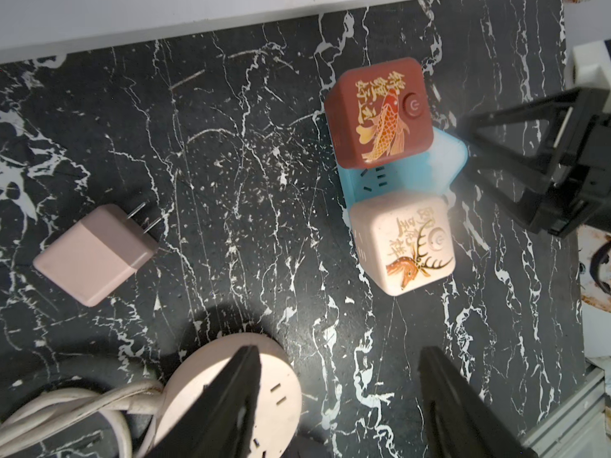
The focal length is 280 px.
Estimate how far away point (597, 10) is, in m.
0.402
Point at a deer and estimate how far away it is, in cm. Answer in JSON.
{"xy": [402, 243], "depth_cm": 17.5}
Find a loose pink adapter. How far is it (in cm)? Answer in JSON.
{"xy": [96, 255], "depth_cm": 16.3}
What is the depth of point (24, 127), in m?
0.167
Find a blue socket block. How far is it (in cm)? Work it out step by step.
Location: (443, 163)
Opposite edges: (344, 197), (467, 149)
Apparent span = √((467 - 344)² + (197 - 149)²) = 132 px
Physical span ≈ 11.4 cm
Depth = focal length × physical span / apparent span = 280 × 11.4 / 132 = 24.2 cm
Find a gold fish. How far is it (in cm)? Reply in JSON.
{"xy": [378, 111], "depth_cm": 16.4}
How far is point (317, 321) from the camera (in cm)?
24.7
